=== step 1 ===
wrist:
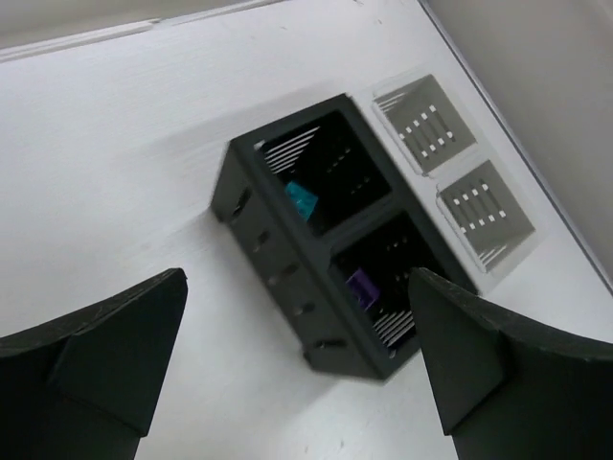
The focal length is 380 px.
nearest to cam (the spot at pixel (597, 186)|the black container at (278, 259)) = The black container at (278, 259)
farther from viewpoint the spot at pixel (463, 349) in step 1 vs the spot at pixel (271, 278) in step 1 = The spot at pixel (271, 278) in step 1
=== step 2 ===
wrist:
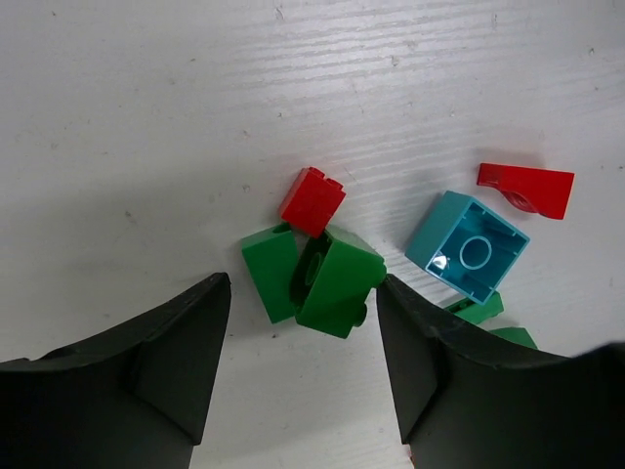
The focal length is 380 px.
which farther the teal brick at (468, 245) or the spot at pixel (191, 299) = The teal brick at (468, 245)
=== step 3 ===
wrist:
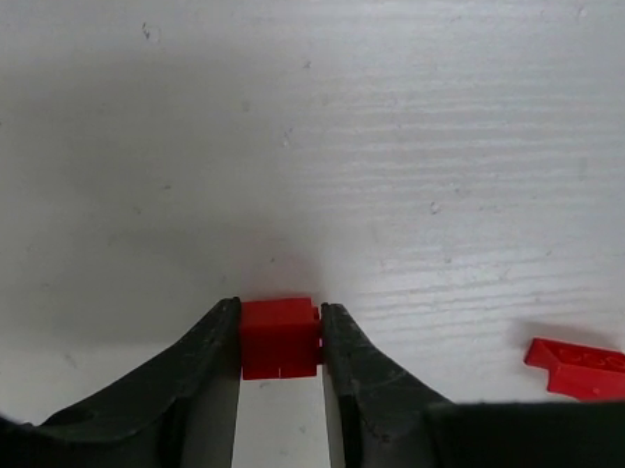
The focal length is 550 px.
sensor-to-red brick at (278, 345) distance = 139 millimetres
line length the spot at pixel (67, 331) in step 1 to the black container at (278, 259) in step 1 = 199 millimetres
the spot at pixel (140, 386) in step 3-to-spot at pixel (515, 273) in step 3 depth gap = 74 millimetres
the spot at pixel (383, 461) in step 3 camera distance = 44 millimetres
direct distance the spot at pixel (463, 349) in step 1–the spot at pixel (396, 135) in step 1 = 229 millimetres
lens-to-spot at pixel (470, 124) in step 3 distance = 145 millimetres
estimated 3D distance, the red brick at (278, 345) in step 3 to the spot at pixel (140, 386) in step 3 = 57 millimetres
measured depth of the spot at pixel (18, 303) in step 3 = 150 millimetres
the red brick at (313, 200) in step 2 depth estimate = 140 millimetres
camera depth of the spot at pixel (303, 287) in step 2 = 143 millimetres
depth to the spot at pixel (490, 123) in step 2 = 154 millimetres
